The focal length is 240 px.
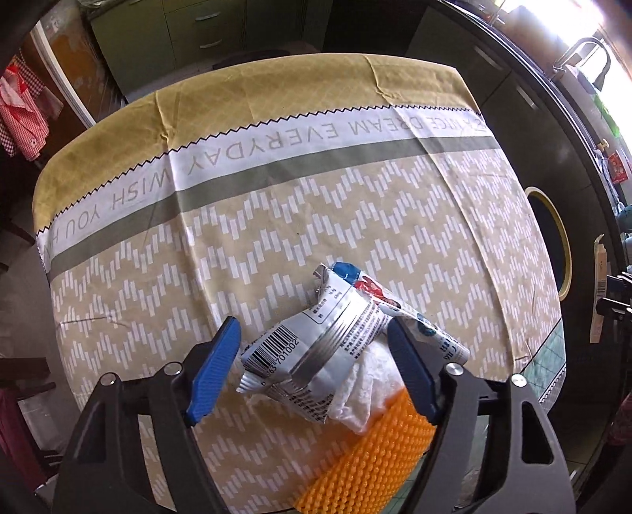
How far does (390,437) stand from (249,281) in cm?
14.9

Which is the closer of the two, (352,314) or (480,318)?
(352,314)

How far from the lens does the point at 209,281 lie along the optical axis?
0.165 m

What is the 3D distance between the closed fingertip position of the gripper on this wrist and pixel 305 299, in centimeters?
4.3

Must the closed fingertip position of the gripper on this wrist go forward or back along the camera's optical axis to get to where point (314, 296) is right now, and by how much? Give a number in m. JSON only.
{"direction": "forward", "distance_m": 0.043}

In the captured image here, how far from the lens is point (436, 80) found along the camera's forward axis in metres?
0.252

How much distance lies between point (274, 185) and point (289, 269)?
2.76 inches

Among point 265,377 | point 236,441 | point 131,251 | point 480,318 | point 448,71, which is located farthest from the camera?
point 448,71

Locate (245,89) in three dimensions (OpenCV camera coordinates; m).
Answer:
(-0.070, -0.174, 0.198)

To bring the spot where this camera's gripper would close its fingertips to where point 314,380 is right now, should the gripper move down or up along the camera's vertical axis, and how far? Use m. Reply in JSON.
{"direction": "down", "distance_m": 0.028}

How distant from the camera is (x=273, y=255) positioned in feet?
0.581

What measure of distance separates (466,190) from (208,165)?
0.260 meters

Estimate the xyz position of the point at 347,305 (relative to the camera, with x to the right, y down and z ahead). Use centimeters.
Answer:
(1.8, 2.5, 13.0)

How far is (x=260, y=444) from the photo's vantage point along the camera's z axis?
0.466 ft

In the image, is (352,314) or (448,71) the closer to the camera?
(352,314)

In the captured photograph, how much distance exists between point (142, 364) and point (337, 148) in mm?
249

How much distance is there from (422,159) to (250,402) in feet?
0.888

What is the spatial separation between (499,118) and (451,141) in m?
0.611

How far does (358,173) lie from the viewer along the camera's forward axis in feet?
0.668

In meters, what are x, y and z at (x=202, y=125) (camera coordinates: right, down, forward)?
(-0.108, -0.130, 0.194)

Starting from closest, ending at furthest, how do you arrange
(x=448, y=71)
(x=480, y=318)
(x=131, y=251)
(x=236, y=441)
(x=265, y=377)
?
(x=265, y=377) → (x=236, y=441) → (x=131, y=251) → (x=480, y=318) → (x=448, y=71)

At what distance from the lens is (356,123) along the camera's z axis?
8.61 inches

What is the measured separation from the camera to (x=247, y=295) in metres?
0.168

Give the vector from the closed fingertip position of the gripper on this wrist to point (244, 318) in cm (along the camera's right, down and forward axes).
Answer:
(-4.8, 0.7, 3.3)

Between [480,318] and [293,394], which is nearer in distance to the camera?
[293,394]

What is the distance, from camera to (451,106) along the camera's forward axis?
257 mm

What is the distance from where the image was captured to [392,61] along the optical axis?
22.9cm
